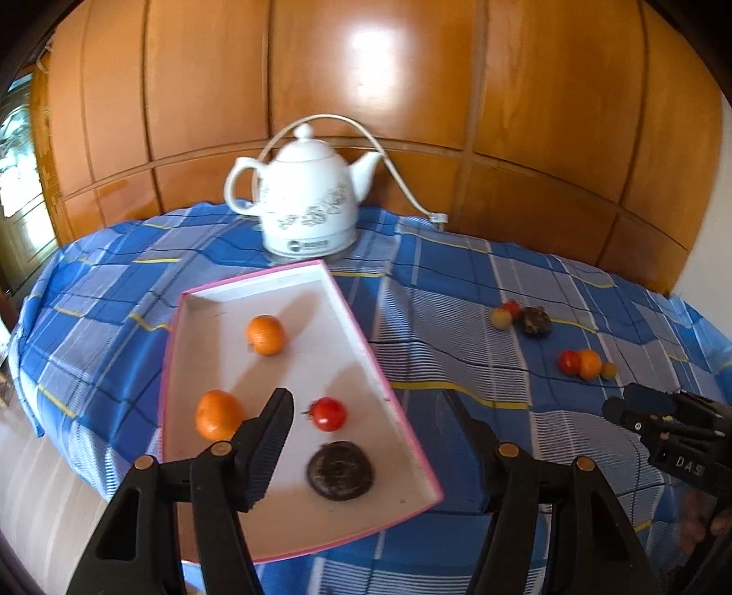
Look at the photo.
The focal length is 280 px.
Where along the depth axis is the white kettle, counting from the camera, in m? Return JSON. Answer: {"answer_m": 0.337}
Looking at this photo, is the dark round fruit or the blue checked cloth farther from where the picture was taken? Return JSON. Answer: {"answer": "blue checked cloth"}
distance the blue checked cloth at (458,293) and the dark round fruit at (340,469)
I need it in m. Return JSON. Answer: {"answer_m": 0.276}
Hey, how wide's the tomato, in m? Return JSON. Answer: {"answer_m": 0.027}
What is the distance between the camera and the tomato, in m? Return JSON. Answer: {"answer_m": 0.202}
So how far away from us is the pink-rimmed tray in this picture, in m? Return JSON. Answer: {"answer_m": 0.268}
